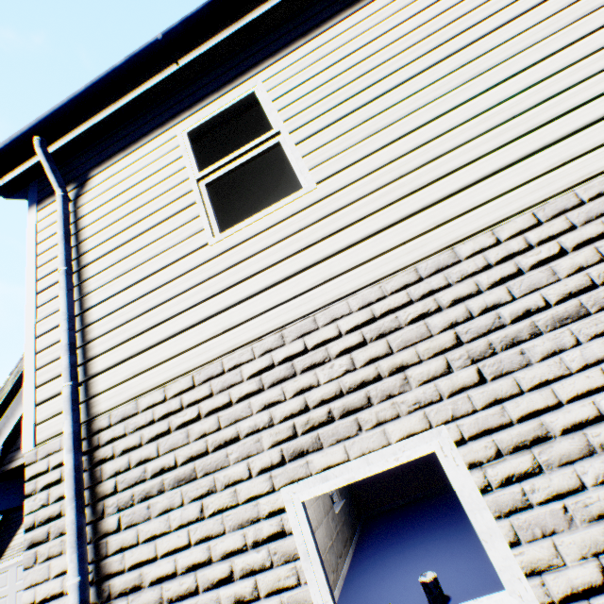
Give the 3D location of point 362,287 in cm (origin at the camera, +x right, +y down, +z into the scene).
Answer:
(42, -10, 208)

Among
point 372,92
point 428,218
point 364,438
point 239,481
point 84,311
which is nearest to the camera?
point 364,438

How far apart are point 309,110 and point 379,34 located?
980mm

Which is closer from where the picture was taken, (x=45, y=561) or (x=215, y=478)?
(x=215, y=478)

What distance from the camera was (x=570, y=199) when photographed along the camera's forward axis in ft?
6.09

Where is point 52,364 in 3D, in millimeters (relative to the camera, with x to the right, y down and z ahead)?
(-2268, 570, 2744)

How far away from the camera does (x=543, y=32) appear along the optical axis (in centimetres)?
228

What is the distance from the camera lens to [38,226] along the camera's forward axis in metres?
3.50

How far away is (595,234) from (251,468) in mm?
2508

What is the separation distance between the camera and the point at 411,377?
1815mm

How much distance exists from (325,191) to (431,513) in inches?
366

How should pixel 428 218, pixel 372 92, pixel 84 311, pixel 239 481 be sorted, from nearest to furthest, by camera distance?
pixel 239 481 → pixel 428 218 → pixel 372 92 → pixel 84 311

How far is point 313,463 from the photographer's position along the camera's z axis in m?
1.83

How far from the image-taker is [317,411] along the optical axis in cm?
192

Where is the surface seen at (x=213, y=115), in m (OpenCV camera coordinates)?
(-0.92, -1.94, 3.15)

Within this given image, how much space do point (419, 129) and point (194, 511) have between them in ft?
10.4

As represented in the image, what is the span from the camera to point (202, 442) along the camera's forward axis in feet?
6.84

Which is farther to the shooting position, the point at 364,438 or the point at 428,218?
the point at 428,218

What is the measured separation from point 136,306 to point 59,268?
3.24ft

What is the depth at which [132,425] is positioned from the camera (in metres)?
2.29

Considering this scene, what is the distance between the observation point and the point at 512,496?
1508mm

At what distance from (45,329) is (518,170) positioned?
164 inches

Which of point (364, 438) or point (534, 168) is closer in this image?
point (364, 438)
